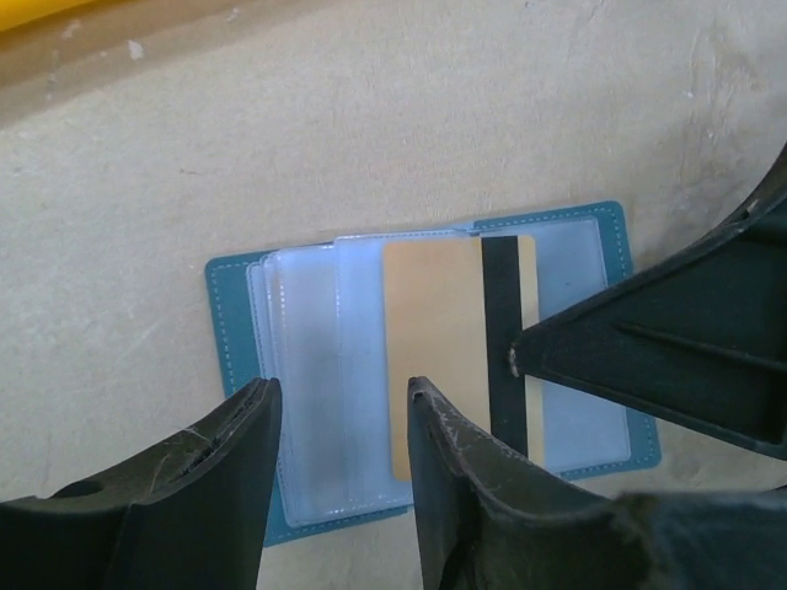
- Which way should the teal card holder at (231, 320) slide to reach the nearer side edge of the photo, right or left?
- Left
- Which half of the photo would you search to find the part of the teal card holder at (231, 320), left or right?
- Left
